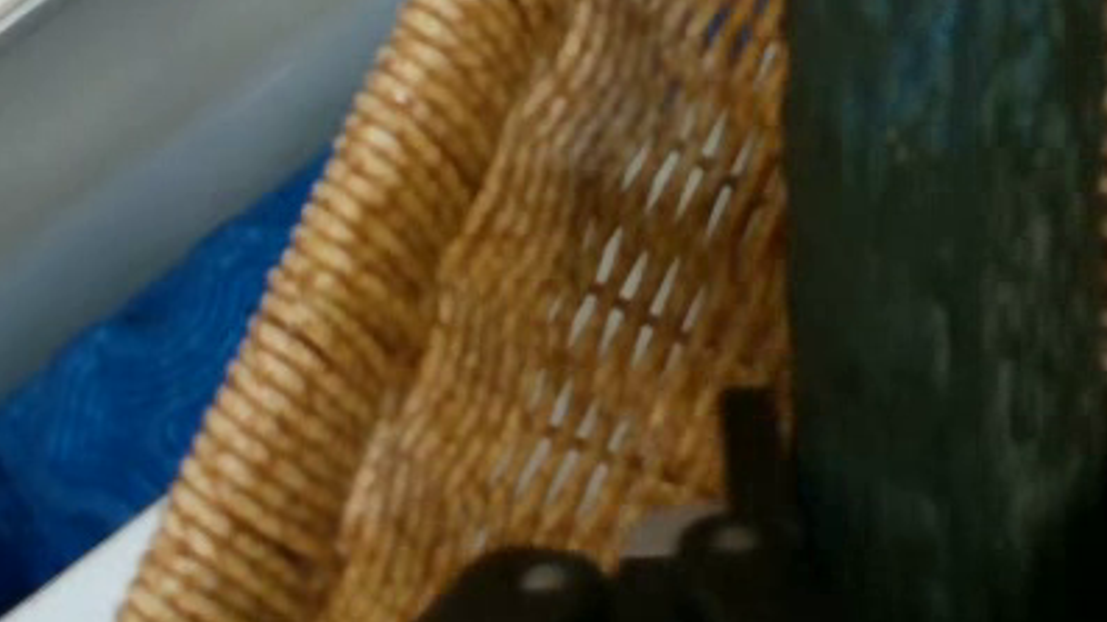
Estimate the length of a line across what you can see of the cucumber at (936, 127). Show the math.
Physical span ≈ 2.7 cm
Opposite edges: (784, 124), (1102, 131)
Span in the image = √((1102 - 784)² + (131 - 124)²) = 318 px
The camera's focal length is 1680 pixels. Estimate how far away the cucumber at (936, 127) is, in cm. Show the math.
Depth = focal length × physical span / span in the image = 1680 × 2.7 / 318 = 14.3 cm
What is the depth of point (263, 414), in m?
0.184
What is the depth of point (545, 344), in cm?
21.7
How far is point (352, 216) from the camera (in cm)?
18.6
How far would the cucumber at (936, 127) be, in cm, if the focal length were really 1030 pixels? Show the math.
Depth = focal length × physical span / span in the image = 1030 × 2.7 / 318 = 8.7 cm
